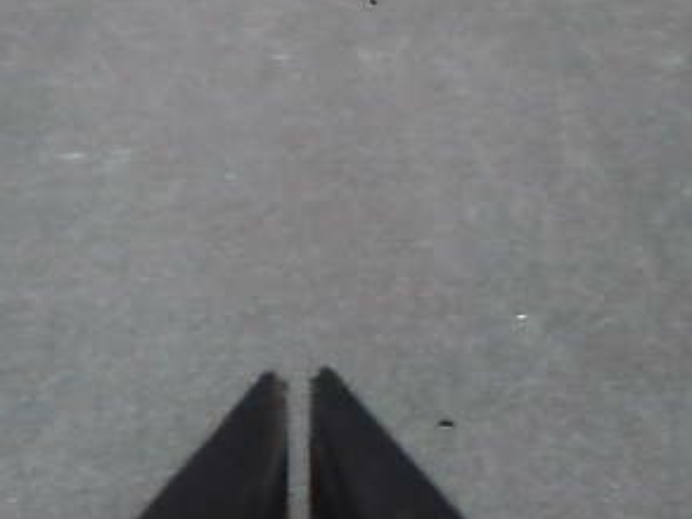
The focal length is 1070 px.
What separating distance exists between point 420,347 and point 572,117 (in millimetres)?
138

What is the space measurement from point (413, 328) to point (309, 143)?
9.8cm

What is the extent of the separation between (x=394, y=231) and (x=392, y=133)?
2.26 inches

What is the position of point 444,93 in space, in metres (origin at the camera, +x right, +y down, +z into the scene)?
(0.037, -0.063, 0.405)

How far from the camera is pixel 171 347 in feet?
0.967

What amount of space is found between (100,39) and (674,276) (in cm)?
24.2

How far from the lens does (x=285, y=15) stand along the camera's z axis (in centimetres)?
45.3

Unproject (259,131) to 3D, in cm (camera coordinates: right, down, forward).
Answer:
(-3.1, -4.6, 38.1)

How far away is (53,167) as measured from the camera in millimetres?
359

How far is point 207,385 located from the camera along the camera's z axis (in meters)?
0.285

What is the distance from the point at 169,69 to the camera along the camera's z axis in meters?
0.413

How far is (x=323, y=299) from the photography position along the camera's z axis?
0.312 metres

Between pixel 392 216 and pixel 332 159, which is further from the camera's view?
pixel 332 159

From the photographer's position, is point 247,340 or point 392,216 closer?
point 247,340

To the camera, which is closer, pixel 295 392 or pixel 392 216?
pixel 295 392

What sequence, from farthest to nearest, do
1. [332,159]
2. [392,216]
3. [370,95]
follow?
[370,95] → [332,159] → [392,216]

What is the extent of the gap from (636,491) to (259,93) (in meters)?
0.207

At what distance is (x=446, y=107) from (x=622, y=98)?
0.068 m

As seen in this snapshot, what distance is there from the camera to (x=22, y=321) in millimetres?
301

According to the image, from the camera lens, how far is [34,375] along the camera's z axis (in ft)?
0.934

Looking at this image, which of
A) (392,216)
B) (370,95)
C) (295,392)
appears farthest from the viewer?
(370,95)

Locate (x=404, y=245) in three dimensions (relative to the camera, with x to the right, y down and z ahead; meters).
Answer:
(0.018, -0.004, 0.333)

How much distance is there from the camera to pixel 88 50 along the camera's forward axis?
42.3 centimetres
